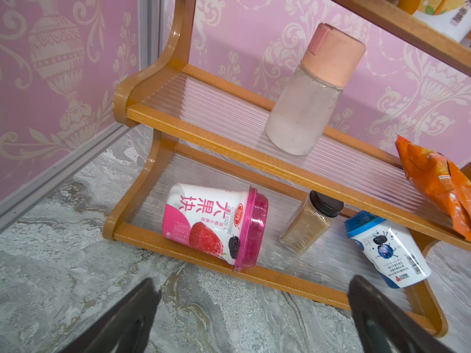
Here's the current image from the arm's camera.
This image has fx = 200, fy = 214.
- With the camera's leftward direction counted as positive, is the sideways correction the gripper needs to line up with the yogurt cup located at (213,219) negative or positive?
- positive
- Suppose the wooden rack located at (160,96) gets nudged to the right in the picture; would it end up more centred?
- yes
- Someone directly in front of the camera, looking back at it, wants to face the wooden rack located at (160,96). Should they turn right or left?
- right
